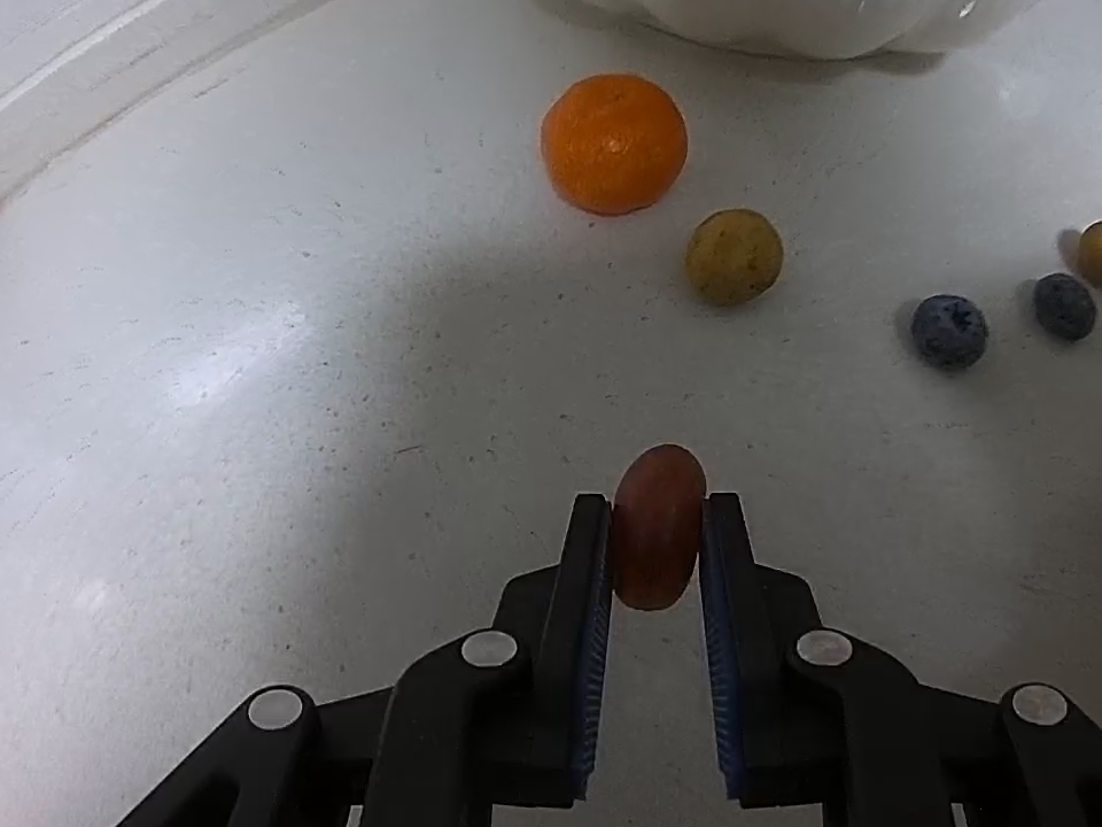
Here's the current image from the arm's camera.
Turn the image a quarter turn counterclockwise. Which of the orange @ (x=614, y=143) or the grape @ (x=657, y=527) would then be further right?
the grape
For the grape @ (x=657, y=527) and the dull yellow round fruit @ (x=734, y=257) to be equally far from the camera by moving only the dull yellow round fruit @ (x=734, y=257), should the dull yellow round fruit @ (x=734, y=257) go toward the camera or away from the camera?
toward the camera
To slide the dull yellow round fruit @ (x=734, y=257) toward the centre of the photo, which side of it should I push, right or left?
right
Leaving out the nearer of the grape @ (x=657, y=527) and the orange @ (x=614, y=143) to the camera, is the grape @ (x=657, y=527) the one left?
no
